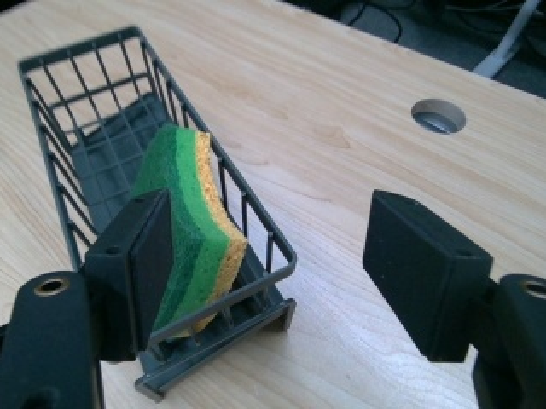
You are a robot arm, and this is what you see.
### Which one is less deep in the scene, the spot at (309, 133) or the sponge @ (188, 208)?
The sponge @ (188, 208).

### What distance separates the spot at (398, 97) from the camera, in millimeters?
386 millimeters.

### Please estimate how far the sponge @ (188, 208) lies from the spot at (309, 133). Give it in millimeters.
223 millimeters.

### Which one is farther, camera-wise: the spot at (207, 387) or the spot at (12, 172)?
The spot at (12, 172).

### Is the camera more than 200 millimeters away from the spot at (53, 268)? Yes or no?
Yes.

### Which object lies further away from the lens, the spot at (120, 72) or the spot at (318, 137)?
The spot at (120, 72).

